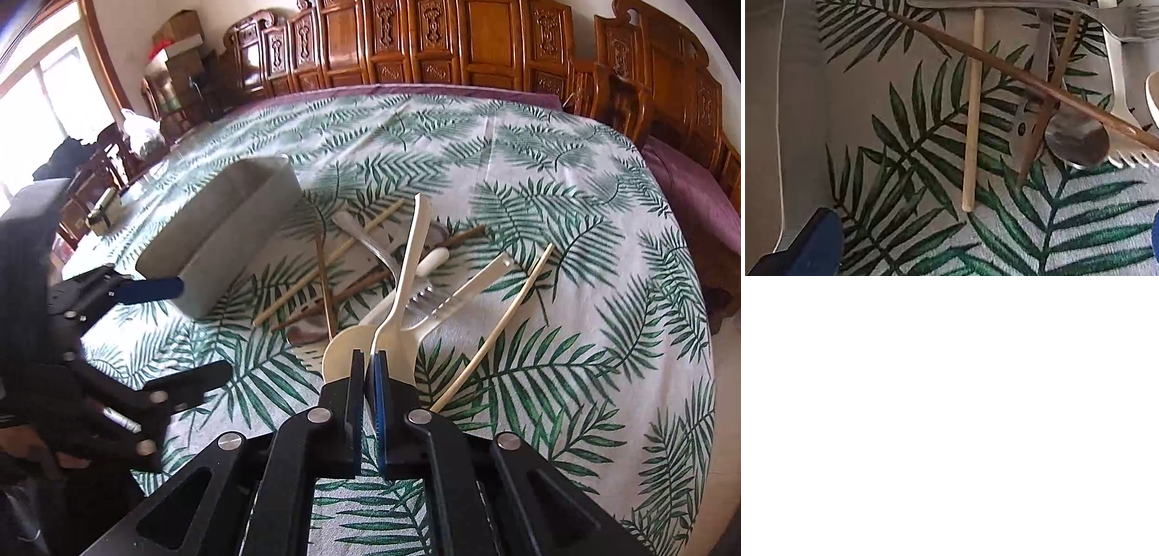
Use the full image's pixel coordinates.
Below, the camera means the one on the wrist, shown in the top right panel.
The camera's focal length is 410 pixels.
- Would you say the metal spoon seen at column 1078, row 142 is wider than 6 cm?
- No
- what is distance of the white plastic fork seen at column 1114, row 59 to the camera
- Maybe 21.6 cm.
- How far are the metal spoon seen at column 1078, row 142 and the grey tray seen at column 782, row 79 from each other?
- ~13.5 cm
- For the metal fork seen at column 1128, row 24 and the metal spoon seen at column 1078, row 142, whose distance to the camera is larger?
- It's the metal fork.
